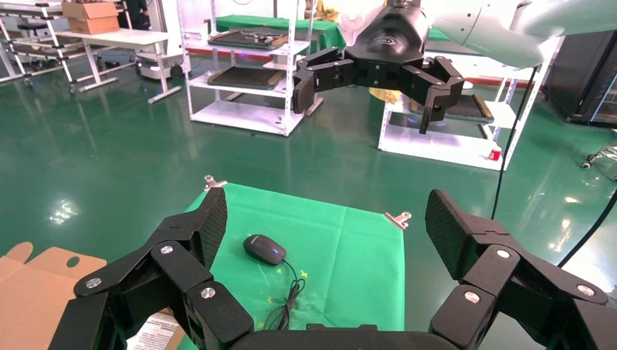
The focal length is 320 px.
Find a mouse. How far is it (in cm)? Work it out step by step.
Pixel: (262, 248)
Edge pixels: (245, 240), (282, 258)
Span in pixels = sqrt((282 - 245)^2 + (258 - 240)^2) = 41 px
True span ≈ 9.9 cm
Distance from the camera = focal length * true span / span in pixels = 320 * 9.9 / 41 = 77.3 cm
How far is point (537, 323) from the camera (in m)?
0.098
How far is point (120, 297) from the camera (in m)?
0.093
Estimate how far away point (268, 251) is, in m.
0.719
